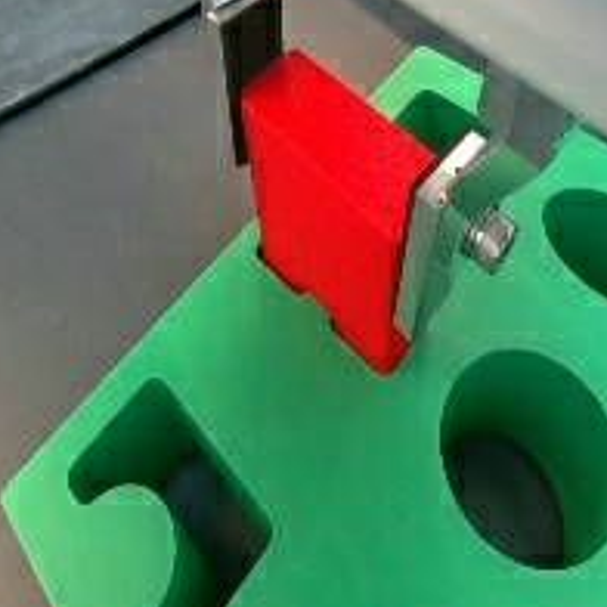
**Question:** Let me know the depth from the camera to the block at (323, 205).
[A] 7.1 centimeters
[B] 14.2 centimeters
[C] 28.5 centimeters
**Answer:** [B]

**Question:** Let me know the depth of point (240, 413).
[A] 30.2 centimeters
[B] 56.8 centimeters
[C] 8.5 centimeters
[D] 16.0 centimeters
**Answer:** [D]

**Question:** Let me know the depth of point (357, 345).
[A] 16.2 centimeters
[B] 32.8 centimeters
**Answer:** [A]

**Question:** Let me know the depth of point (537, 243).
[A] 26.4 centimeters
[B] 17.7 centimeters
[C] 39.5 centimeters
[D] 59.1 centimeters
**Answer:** [B]

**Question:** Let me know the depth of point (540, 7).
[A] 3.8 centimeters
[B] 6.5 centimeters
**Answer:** [B]

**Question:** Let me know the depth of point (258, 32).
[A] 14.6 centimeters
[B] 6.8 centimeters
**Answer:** [A]

